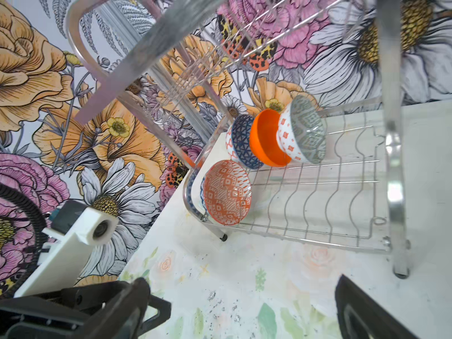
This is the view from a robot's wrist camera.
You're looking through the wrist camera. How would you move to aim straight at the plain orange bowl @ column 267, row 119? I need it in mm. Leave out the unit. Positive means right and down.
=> (60, -15)
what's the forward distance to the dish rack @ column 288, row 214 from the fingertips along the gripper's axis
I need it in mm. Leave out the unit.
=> 246
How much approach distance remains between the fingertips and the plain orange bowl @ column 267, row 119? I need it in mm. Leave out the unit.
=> 339
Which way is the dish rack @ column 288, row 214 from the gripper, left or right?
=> right
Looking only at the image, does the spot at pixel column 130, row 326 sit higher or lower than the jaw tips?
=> lower
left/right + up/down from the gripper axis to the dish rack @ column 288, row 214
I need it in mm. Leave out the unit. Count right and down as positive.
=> (99, 142)
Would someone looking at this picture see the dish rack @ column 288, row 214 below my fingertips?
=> no
